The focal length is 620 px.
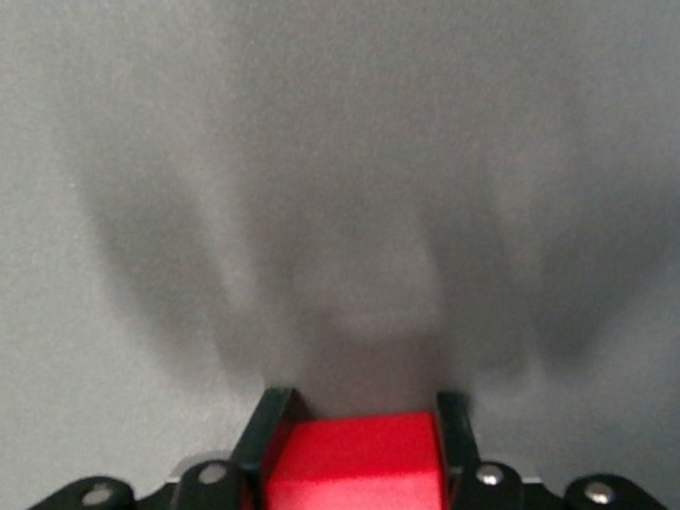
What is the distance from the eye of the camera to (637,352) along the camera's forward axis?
0.152 metres

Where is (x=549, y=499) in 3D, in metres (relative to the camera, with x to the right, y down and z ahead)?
(0.039, 0.046, 0.116)

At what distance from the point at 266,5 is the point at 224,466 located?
0.096 meters

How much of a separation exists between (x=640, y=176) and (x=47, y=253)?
0.465 ft

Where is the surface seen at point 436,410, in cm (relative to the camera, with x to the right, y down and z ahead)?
(2.4, 3.9, 15.6)

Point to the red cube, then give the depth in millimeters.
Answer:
[357, 507], 126 millimeters

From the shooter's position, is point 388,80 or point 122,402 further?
point 122,402

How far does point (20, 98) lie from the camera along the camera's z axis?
142 mm

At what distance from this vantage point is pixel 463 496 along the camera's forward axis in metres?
0.110

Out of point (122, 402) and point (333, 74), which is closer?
point (333, 74)

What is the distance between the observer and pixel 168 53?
5.45 inches

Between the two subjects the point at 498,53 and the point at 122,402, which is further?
the point at 122,402

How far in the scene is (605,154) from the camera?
14.0 centimetres

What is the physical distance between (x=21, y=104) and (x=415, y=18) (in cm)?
9.0

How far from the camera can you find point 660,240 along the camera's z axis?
14.5 cm

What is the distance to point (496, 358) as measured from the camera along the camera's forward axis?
0.505 ft

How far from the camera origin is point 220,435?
0.162m

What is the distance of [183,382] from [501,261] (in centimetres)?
8.4
